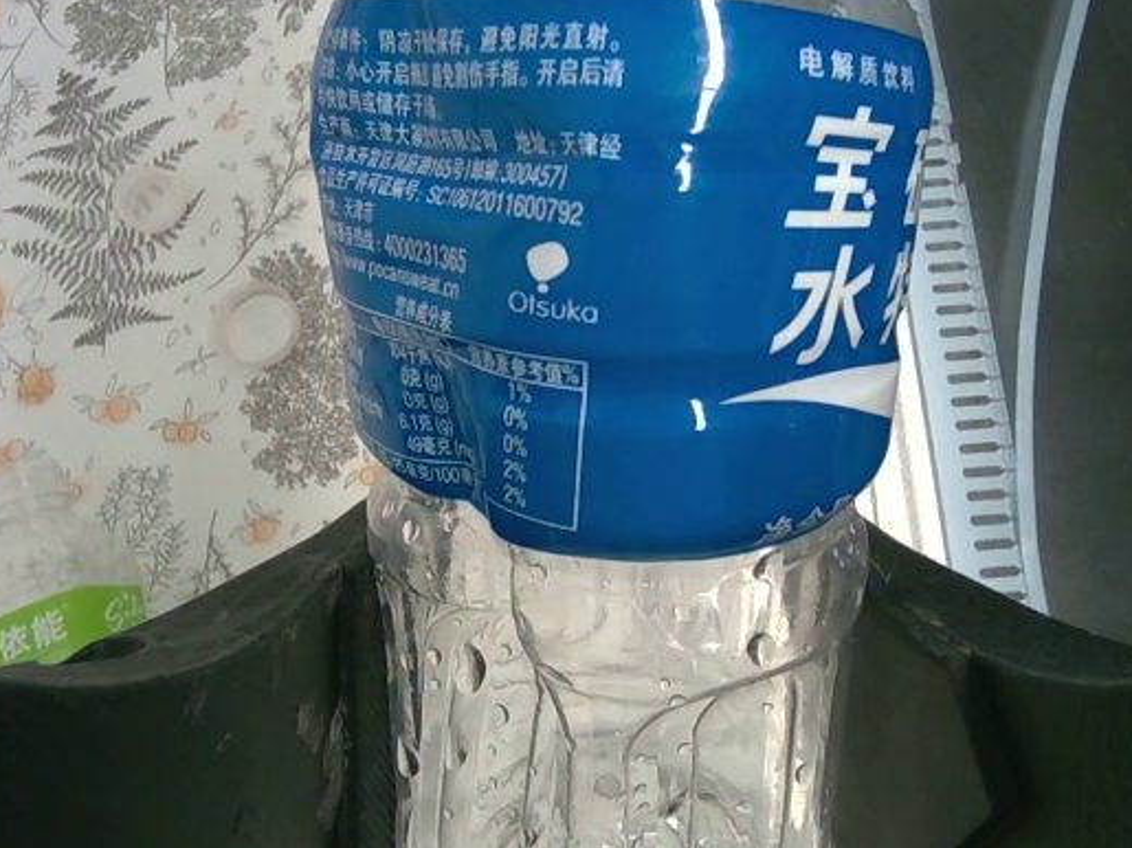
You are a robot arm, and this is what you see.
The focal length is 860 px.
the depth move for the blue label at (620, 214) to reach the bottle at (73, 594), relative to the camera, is farther
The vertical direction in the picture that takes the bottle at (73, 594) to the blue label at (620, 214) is up.
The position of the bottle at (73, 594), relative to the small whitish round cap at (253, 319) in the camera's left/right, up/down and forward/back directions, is 3.9 cm to the left, 11.4 cm down and 8.1 cm back.
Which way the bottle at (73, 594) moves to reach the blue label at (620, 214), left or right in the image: right.
